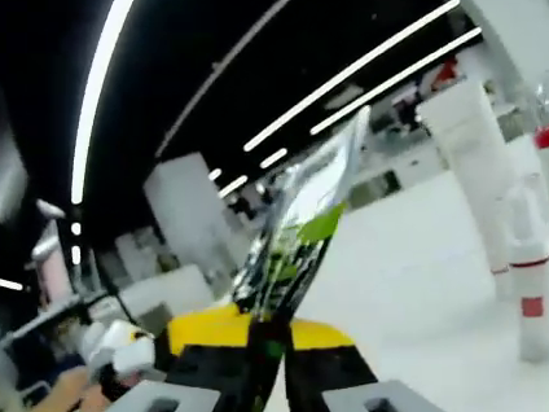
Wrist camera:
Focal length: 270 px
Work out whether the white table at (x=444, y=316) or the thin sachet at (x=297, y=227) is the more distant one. The white table
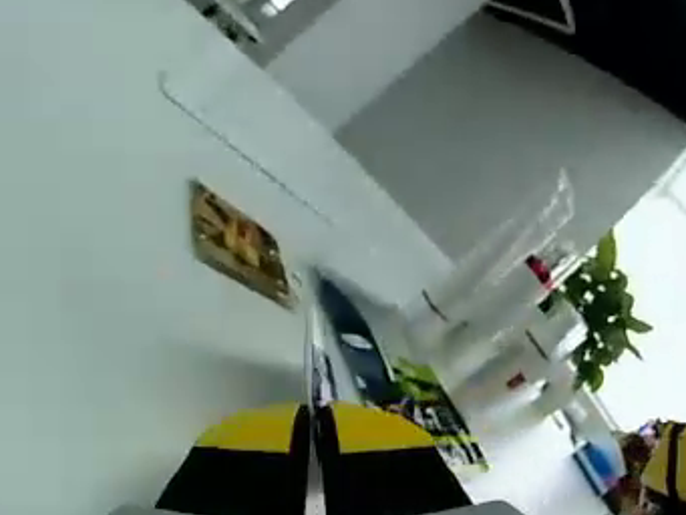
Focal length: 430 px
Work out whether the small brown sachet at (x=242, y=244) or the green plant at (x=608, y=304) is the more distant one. The green plant
